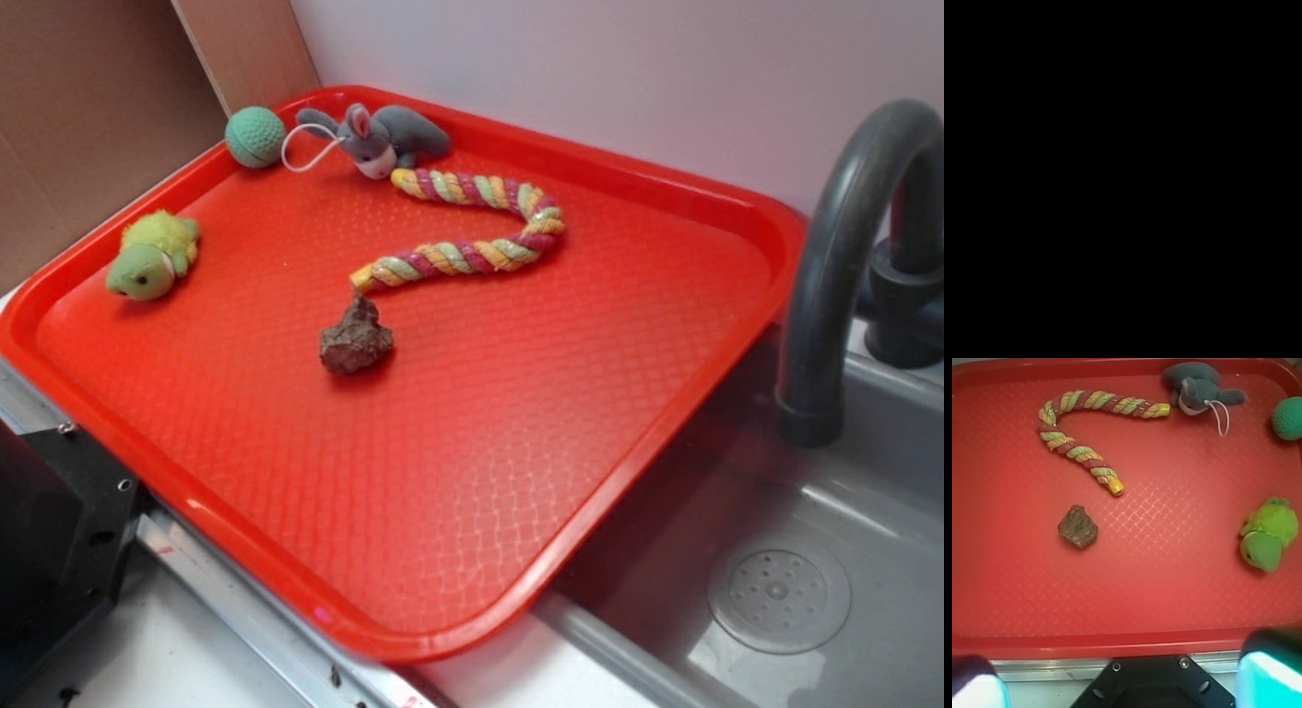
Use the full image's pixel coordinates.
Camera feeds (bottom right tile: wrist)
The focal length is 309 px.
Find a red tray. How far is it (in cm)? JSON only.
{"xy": [1009, 601], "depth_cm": 28.8}
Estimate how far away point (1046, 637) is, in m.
0.28
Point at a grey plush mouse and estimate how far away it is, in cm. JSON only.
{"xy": [1201, 389], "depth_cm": 27.4}
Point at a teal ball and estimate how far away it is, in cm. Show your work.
Location: (1294, 417)
Edge pixels: (1294, 396), (1294, 440)
Span in pixels = 440 - 396 = 44 px
Physical span ≈ 4.2 cm
Distance = focal length · physical span / span in pixels = 309 · 4.2 / 44 = 29.5 cm
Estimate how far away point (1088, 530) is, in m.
0.28
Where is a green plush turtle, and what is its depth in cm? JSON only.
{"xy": [1269, 533], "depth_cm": 27.2}
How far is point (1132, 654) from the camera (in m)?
0.27
